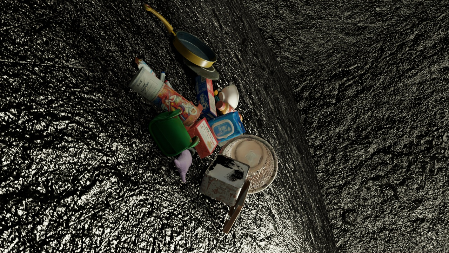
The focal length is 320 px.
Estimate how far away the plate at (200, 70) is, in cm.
136.0
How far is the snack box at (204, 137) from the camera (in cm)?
115.4
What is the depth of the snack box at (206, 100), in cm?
132.5
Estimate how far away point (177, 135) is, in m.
0.906
